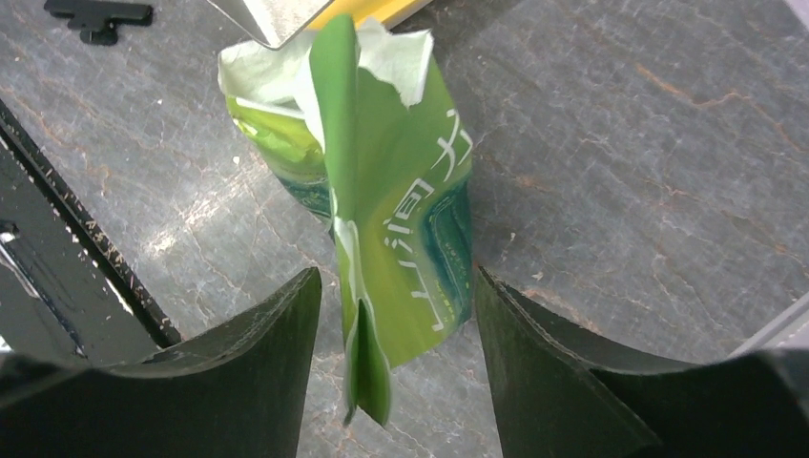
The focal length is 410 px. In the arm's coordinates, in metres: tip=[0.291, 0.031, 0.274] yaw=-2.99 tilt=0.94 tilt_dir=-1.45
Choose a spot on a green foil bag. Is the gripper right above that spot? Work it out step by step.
Green foil bag: at (341, 105)
Going straight down, the gripper lands at: (390, 262)
Error right in the image: about -0.016 m
Error up in the image: about 0.051 m
Image right, in the arm's axes = (cos(yaw), sin(yaw)) = (cos(-2.99), sin(-2.99)) = (-0.989, -0.151)
Image up, in the arm's axes = (-sin(yaw), cos(yaw)) = (0.151, -0.989)
Move = error right * image right + error up * image up = -0.016 * (-0.989, -0.151) + 0.051 * (0.151, -0.989) = (0.024, -0.048) m
New position = tip + move = (0.291, 0.031) + (0.024, -0.048) = (0.315, -0.017) m
Length of the move = sqrt(0.024^2 + (-0.048)^2) = 0.054 m
Lined up (within 0.02 m)? 0.054 >= 0.02, so no
